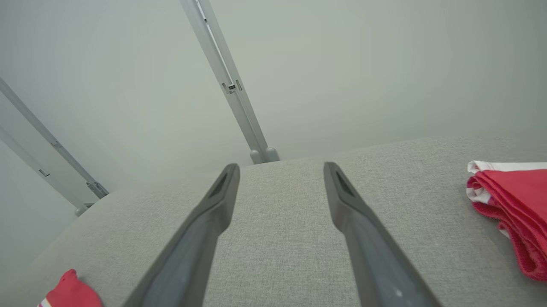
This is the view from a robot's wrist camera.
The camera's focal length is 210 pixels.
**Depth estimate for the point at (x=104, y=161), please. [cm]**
106.3 centimeters

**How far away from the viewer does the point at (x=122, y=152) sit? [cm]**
99.0 centimeters

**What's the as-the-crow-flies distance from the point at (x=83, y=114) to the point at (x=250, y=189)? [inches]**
38.1 inches

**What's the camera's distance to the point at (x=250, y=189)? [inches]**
16.0 inches

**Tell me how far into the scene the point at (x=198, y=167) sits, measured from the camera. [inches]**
36.9 inches

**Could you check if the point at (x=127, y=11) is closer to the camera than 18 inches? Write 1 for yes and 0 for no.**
0

